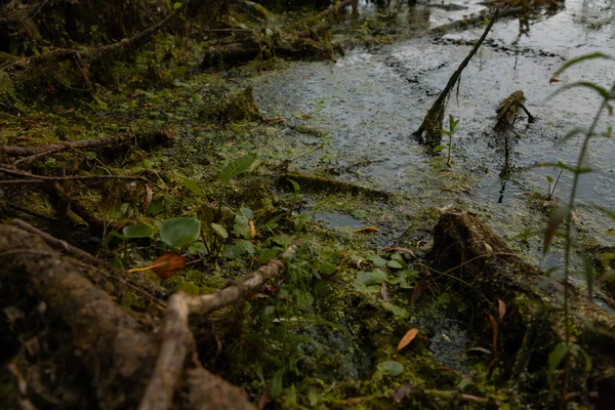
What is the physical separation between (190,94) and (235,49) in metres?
1.15

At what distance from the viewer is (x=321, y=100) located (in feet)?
13.7

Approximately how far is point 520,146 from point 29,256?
10.4 ft

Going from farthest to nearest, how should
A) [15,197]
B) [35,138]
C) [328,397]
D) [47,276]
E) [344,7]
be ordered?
[344,7] > [35,138] > [15,197] > [328,397] > [47,276]

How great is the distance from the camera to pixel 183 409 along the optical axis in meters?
0.98

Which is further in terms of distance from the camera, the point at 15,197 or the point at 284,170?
the point at 284,170

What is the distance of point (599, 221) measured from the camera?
2.58 meters

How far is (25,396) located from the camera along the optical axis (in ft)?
3.36

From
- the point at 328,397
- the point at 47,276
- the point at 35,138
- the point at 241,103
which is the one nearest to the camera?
the point at 47,276

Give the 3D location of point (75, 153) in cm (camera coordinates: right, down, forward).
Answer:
(-129, -29, 265)

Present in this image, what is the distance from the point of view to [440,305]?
1.93m

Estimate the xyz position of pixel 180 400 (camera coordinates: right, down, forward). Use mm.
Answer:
(-263, 406, 989)

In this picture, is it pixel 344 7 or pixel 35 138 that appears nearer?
pixel 35 138

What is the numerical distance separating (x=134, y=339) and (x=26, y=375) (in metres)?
0.25

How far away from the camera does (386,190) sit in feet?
9.41

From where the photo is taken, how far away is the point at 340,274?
6.82ft

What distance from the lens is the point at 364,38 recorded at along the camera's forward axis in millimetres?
6000

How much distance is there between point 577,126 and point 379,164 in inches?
67.4

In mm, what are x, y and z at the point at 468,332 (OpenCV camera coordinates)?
(609, 482, 1795)

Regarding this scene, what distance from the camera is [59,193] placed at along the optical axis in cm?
182

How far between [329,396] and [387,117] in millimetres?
2813

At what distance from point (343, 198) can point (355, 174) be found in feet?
1.00
